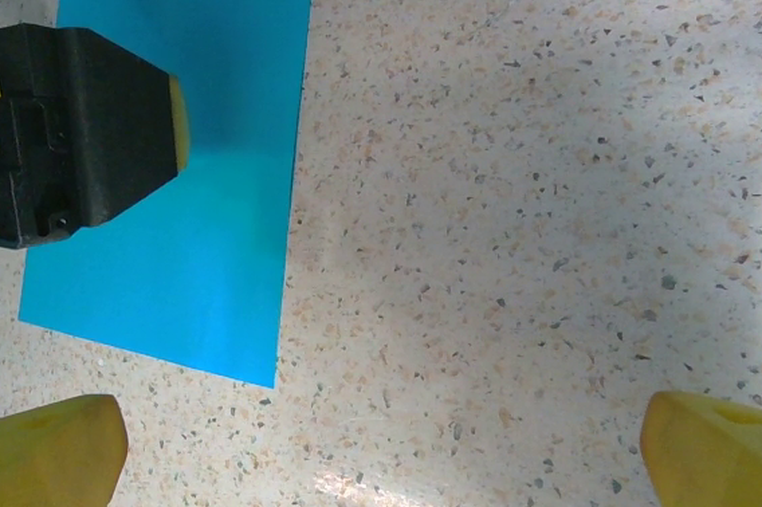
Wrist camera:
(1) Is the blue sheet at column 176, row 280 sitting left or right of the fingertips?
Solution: That's left.
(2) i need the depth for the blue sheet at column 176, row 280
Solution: Close to 23.9 centimeters.
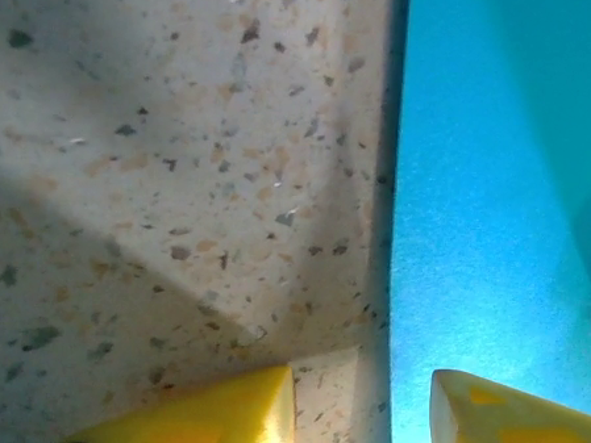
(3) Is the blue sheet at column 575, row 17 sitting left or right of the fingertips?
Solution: That's right.
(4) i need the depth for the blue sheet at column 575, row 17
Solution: Close to 9.9 centimeters.
